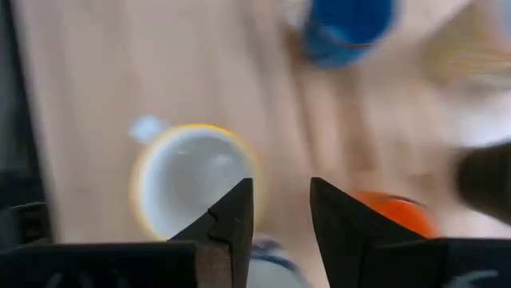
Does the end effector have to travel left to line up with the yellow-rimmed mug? yes
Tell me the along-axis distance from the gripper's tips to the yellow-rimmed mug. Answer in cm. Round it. That'd be 16 cm.
